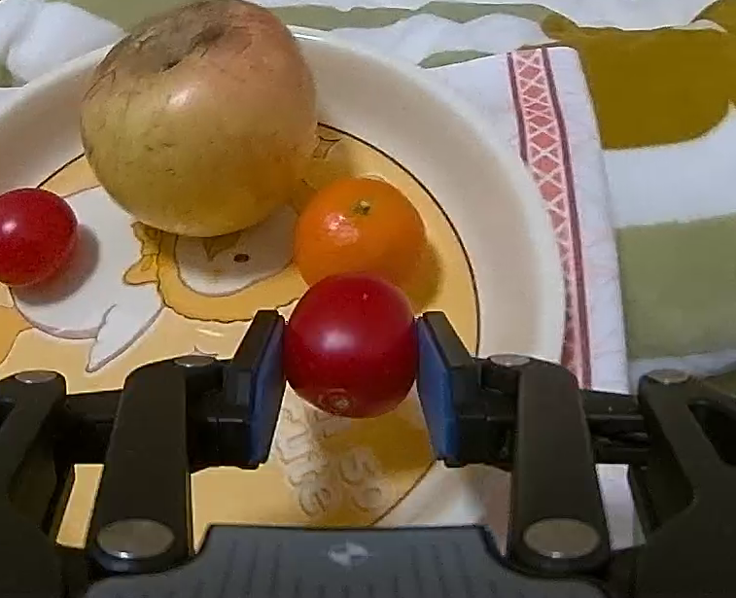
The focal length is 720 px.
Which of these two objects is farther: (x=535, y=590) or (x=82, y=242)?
(x=82, y=242)

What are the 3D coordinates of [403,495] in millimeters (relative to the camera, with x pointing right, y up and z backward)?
(9, -51, -181)

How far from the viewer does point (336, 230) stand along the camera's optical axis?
0.196 meters

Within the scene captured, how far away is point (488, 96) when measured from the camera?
0.281 metres

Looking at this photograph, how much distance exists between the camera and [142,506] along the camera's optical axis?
0.225 feet

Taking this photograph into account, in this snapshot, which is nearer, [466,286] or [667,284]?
[466,286]

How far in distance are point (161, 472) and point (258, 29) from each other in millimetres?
148

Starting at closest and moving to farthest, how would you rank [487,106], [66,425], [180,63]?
1. [66,425]
2. [180,63]
3. [487,106]

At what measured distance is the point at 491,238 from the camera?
0.686 feet

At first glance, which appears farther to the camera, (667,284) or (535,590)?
(667,284)

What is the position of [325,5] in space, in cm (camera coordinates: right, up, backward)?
(-3.7, 25.3, -59.2)

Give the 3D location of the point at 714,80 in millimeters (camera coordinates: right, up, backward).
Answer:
(204, 120, -376)

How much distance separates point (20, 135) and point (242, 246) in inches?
3.50

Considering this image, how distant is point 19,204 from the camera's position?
203mm

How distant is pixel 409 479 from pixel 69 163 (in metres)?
0.160

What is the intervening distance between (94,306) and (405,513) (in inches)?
4.49

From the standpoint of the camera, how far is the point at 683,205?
0.358 m

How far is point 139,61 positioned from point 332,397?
11.5cm

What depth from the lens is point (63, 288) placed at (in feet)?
0.715

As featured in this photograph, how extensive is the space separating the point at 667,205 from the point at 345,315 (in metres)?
0.282

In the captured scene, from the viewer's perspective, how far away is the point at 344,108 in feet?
0.792

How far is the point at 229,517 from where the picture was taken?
0.182 metres

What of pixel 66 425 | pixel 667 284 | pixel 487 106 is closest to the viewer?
pixel 66 425
